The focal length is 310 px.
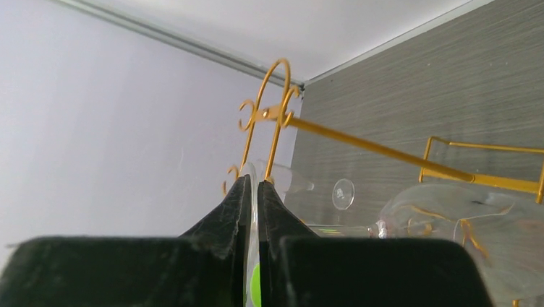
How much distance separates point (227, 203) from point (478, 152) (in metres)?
0.459

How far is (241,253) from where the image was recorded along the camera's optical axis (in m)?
0.069

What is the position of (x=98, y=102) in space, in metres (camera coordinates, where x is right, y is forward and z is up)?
(-0.430, 0.754, 0.127)

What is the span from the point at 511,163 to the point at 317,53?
504 mm

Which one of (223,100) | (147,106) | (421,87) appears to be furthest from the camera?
(223,100)

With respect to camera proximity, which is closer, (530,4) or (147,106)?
(530,4)

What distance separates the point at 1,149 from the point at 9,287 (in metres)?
0.853

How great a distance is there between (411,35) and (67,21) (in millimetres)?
782

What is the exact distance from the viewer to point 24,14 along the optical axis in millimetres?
692

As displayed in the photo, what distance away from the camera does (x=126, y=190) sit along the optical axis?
77.5cm

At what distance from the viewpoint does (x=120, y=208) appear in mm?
765

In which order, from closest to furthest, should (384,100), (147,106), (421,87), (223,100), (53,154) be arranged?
(421,87), (384,100), (53,154), (147,106), (223,100)

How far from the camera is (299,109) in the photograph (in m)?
0.963

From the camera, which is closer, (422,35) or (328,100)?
(422,35)

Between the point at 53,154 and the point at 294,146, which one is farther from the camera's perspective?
the point at 294,146

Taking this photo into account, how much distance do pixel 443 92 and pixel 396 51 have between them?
0.541 ft

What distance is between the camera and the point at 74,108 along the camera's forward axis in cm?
72.9

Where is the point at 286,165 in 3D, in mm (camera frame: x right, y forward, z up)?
(41, 931, -34)

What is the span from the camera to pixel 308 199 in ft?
2.598

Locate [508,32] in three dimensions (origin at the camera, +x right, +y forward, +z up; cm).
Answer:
(33.7, 45.1, 17.2)

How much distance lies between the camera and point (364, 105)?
2.262 ft

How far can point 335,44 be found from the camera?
73.7 centimetres

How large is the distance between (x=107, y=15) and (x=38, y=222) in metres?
0.520
